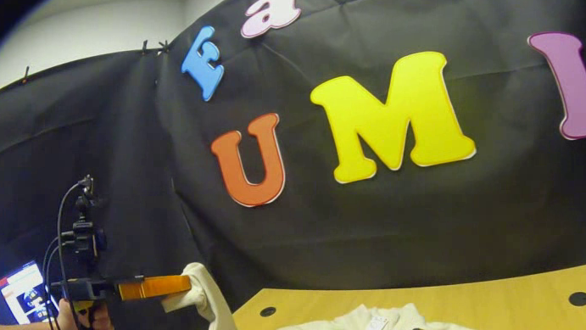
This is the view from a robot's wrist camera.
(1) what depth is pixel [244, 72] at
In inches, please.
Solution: 35.0 in
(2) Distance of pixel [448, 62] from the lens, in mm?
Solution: 542 mm
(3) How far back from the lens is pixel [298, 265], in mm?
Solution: 851 mm
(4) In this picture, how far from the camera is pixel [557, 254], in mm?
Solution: 403 mm
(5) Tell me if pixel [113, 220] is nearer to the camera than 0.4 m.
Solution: no
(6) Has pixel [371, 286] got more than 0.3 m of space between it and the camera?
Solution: yes
